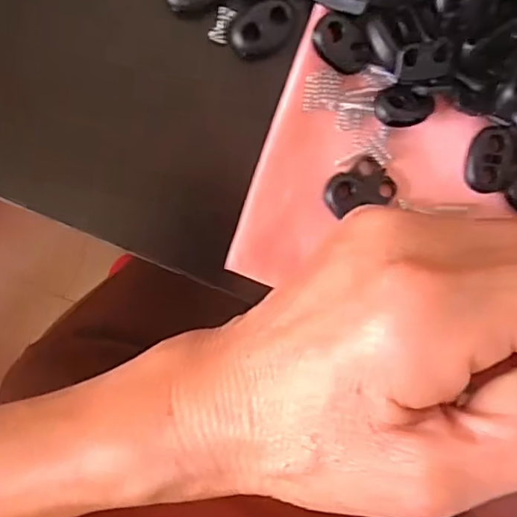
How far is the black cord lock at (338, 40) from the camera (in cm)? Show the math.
Edges: (341, 14), (341, 74)
Actual size ≈ 2.0 cm
Size in the image = 74 - 14 = 60 px
Focal length ≈ 560 px
Depth = focal length * actual size / size in the image = 560 * 2.0 / 60 = 18.7 cm
